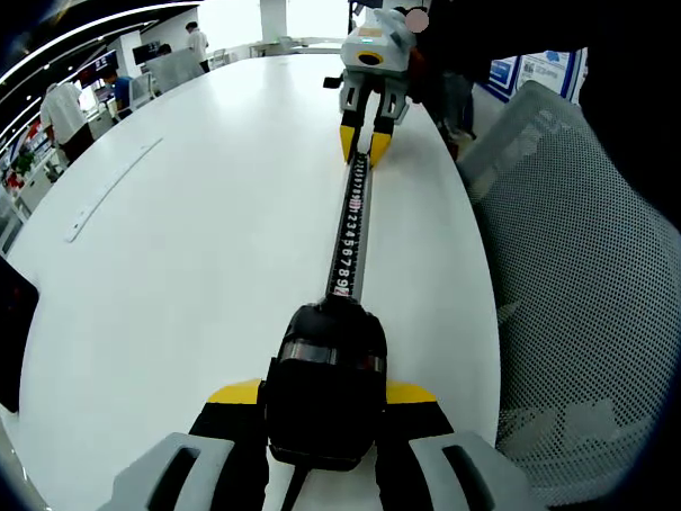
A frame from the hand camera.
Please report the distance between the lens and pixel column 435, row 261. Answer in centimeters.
21.4 centimeters
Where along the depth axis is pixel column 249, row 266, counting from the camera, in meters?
0.200 meters
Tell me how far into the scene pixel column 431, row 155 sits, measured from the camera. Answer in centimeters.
33.2 centimeters
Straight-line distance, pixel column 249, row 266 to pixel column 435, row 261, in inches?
6.7 inches
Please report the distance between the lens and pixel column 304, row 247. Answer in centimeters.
21.5 centimeters
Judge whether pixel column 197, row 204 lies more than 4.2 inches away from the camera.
yes
